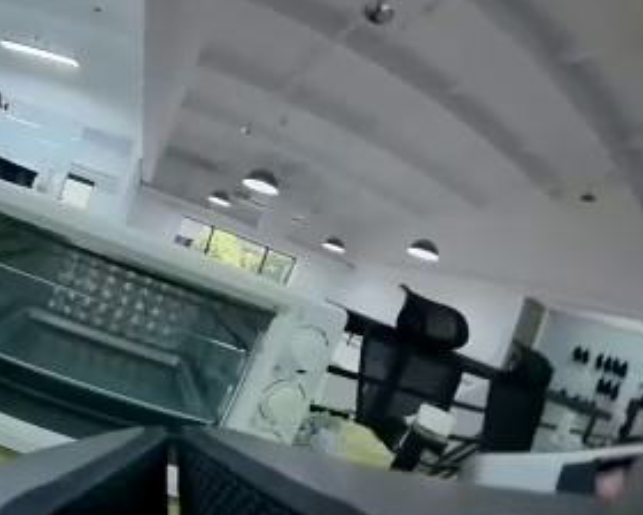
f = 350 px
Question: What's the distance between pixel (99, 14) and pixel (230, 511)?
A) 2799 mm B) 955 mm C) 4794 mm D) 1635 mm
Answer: C) 4794 mm

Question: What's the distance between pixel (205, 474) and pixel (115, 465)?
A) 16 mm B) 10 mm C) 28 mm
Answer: C) 28 mm

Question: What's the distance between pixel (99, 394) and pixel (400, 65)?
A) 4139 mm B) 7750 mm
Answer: A) 4139 mm

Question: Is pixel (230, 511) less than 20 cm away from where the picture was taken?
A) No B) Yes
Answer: B) Yes

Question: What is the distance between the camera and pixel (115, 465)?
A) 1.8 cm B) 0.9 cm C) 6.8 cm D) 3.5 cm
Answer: C) 6.8 cm

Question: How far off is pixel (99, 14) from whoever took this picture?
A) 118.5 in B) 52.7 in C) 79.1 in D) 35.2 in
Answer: A) 118.5 in

